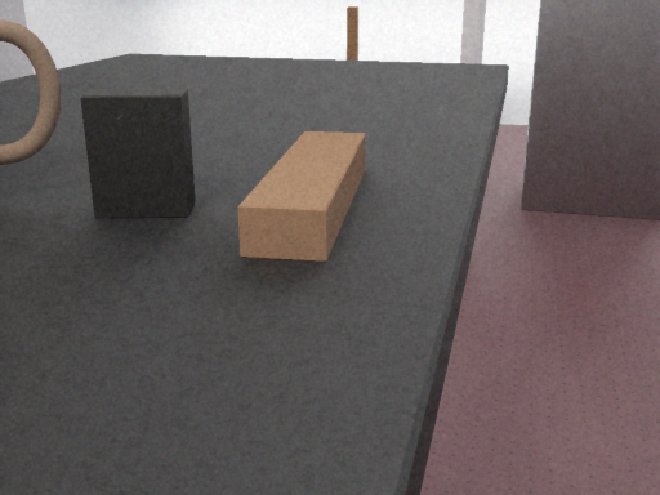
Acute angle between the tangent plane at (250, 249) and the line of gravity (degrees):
0
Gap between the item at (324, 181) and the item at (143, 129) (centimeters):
3.7
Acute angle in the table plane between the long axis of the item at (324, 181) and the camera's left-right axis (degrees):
81
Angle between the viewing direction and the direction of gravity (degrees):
69
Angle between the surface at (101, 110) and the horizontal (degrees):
90
